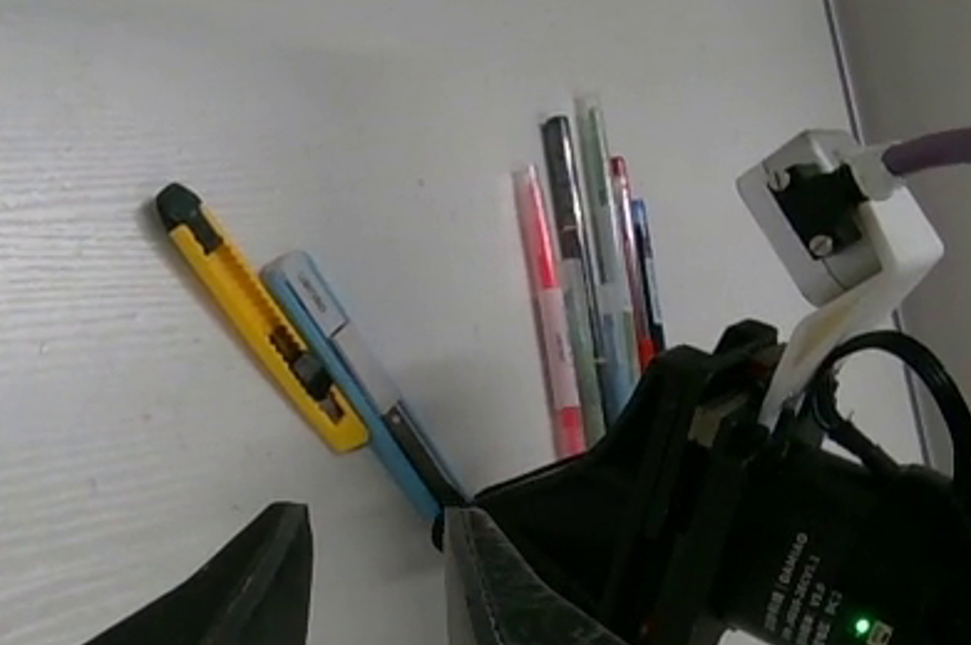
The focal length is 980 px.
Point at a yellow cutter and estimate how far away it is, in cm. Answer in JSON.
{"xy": [197, 236], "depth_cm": 29.1}
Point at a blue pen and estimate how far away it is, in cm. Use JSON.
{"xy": [291, 279], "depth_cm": 31.5}
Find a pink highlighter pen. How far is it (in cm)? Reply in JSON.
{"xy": [530, 192], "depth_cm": 39.7}
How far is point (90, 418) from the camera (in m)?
0.272
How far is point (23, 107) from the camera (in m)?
0.271
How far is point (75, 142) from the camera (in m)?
0.280
